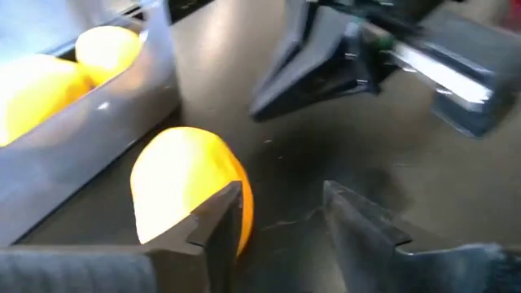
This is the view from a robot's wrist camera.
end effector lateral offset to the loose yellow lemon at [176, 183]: Left by 0.048 meters
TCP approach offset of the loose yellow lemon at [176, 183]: 0.006 meters
